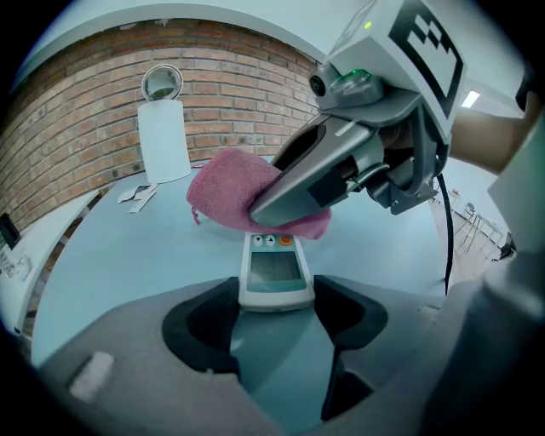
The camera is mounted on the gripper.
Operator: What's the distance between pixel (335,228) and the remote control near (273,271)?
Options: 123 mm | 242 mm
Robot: 123 mm
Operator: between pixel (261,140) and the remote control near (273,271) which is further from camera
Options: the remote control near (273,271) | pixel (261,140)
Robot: pixel (261,140)
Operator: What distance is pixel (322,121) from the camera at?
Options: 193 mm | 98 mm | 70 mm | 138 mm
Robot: 98 mm
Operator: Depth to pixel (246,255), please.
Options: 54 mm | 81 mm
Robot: 81 mm
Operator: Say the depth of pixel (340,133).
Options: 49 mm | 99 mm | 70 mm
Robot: 70 mm
